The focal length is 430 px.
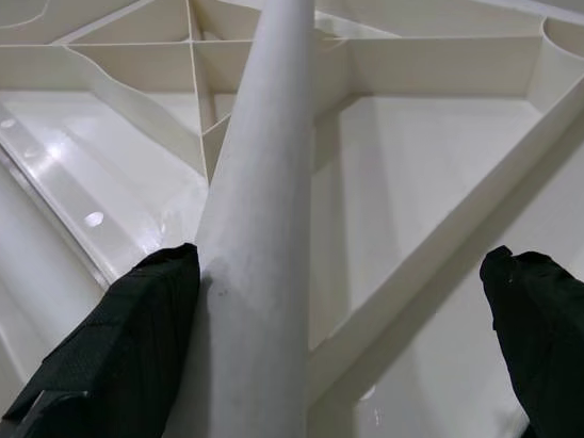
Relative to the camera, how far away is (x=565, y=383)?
6.9 centimetres

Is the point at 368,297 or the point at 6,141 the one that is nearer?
the point at 368,297

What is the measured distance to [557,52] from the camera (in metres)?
0.204

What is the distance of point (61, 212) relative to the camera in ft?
0.647

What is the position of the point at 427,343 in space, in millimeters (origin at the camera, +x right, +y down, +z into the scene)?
(45, 41, 141)

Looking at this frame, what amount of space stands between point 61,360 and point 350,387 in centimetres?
9.2

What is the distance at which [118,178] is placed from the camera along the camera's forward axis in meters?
0.214

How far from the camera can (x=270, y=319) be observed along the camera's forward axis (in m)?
0.095

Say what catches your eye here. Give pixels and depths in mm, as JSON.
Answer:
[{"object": "loose white table leg", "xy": [261, 228], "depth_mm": 114}]

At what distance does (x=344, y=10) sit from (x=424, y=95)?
0.106 metres

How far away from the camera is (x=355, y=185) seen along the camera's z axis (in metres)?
0.197

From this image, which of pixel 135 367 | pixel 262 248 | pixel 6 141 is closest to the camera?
pixel 135 367

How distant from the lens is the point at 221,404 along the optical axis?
81 mm

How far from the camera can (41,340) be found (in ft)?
0.491

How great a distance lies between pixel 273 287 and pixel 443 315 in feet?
0.244

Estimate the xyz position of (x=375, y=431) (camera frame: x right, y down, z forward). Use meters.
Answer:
(0.025, 0.063, 0.125)

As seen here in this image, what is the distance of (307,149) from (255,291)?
2.53 inches

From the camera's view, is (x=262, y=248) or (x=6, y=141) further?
(x=6, y=141)
